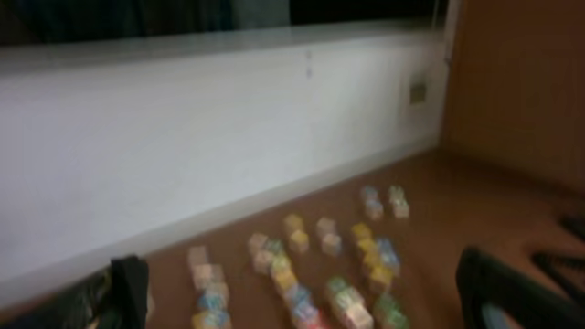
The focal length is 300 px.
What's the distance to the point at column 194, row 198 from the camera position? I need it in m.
0.678 m
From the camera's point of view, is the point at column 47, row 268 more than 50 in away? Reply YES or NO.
NO
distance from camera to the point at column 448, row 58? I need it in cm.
95.5 cm
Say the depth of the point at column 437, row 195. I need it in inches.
30.8 in
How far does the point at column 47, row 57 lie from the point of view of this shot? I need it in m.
0.457 m
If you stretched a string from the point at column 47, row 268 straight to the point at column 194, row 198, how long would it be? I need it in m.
0.297 m
